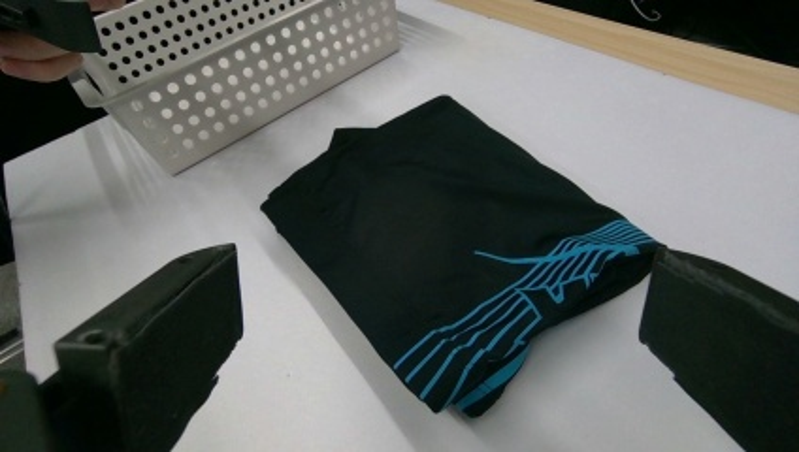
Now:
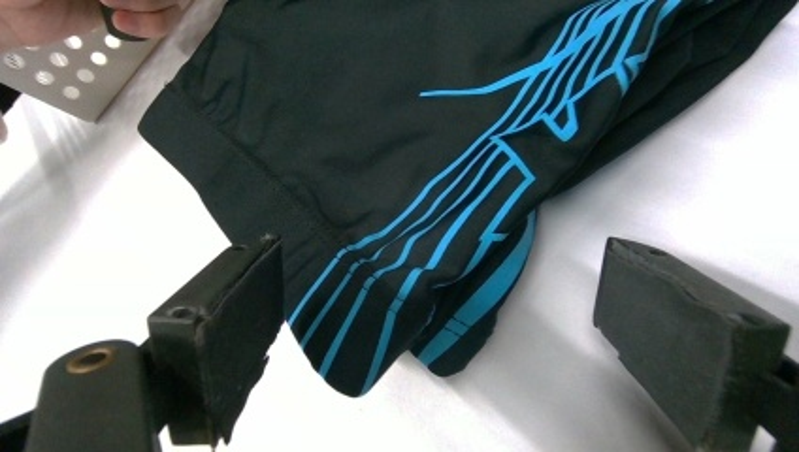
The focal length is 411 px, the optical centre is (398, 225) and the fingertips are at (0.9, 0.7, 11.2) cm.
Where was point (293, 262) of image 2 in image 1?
[394, 330]
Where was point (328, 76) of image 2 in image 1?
[415, 220]
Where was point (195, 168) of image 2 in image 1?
[313, 251]
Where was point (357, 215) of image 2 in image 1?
[435, 312]
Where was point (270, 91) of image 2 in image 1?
[372, 216]
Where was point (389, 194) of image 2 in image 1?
[454, 305]
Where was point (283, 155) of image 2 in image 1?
[381, 261]
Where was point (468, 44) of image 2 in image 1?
[503, 232]
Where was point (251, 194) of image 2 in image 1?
[359, 280]
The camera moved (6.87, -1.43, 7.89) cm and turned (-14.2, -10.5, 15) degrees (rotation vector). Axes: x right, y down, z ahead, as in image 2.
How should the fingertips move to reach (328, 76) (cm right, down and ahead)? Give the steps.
In image 1: (415, 220)
Lens distortion: small
Corrected for the turn = (415, 220) rotated by (14.2, 10.5, -15) degrees = (478, 100)
Parallax in x = 478 − 328 = 150 px
Pixels from centre = 478 − 398 = 80 px
Depth = (focal length × move right − pixels from centre × move ahead) / parallax = (411 × 6.87 − 80 × 7.89) / 150 = (2823.57 − 631.2) / 150 = 2192.37 / 150 = 14.6 cm
Right of the camera = (x − centre x) × depth / focal length = (328 − 398) × 14.6 / 411 = -2.5 cm
Down from the camera = (y − centre y) × depth / focal length = (76 − 225) × 14.6 / 411 = -5.3 cm
Offset = (right, down, depth) − fingertips = (-2.5, -5.3, 14.6) − (0.9, 0.7, 11.2) = (-3.4, -6.0, 3.4) cm
Is that point where the fingertips would close? no
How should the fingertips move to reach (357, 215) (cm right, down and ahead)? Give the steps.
In image 1: (435, 312)
Lens distortion: small
Corrected for the turn = (435, 312) rotated by (14.2, 10.5, -15) degrees = (520, 188)
Parallax in x = 520 − 357 = 163 px
Pixels from centre = 520 − 398 = 122 px
Depth = (focal length × move right − pixels from centre × move ahead) / parallax = (411 × 6.87 − 122 × 7.89) / 163 = (2823.57 − 962.58) / 163 = 1860.99 / 163 = 11.4 cm
Right of the camera = (x − centre x) × depth / focal length = (357 − 398) × 11.4 / 411 = -1.1 cm
Down from the camera = (y − centre y) × depth / focal length = (215 − 225) × 11.4 / 411 = -0.3 cm
Offset = (right, down, depth) − fingertips = (-1.1, -0.3, 11.4) − (0.9, 0.7, 11.2) = (-2.0, -1.0, 0.2) cm
Is that point where the fingertips would close? maybe
